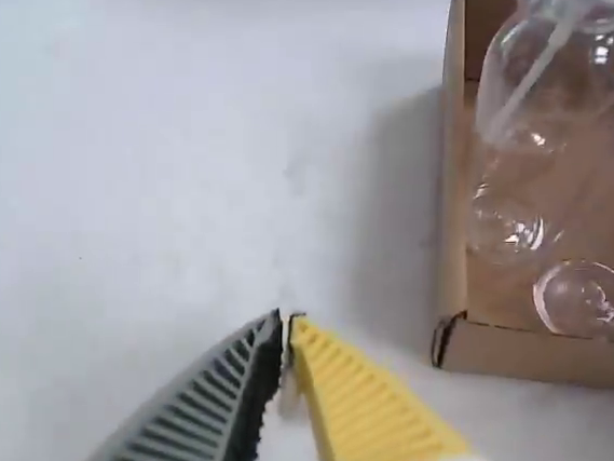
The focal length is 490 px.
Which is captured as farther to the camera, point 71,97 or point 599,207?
point 71,97

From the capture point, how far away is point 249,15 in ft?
0.98

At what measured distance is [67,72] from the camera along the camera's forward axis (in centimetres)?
29.7

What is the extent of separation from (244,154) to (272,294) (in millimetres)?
78

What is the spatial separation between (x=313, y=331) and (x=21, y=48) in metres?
0.30

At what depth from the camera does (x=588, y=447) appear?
6.20 inches

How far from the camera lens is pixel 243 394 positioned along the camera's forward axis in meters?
0.10

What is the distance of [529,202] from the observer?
0.20m

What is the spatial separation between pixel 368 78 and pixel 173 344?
0.16 meters

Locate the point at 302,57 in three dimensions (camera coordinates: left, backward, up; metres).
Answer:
(0.002, -0.274, 0.097)

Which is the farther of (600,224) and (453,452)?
(600,224)

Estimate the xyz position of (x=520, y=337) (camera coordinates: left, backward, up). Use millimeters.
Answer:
(-64, -145, -32)

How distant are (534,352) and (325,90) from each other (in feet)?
0.55

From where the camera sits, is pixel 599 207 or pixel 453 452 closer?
pixel 453 452

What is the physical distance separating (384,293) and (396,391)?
0.10m

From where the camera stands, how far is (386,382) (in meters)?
0.10

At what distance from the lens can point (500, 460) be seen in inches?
6.30

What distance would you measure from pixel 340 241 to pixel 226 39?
156mm

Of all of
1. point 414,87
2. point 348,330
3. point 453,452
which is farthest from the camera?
point 414,87

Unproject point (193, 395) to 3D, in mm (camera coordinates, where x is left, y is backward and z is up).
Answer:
(23, -98, -33)

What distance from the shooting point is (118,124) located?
10.57 inches

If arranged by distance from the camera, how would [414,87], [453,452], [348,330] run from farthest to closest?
1. [414,87]
2. [348,330]
3. [453,452]

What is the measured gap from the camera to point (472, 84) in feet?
0.78
